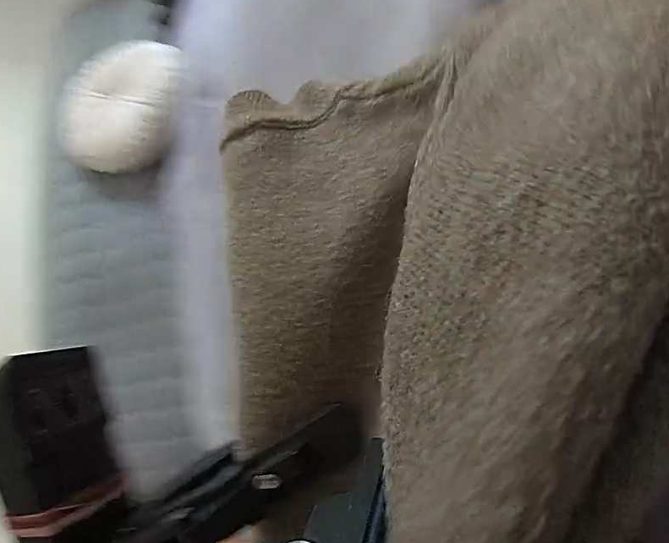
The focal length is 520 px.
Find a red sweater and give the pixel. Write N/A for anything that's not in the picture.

N/A

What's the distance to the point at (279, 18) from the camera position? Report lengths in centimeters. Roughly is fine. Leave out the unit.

45

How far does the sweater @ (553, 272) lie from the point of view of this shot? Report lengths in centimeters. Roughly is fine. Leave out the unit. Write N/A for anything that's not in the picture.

6

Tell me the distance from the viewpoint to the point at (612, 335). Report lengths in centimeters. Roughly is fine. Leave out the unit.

6

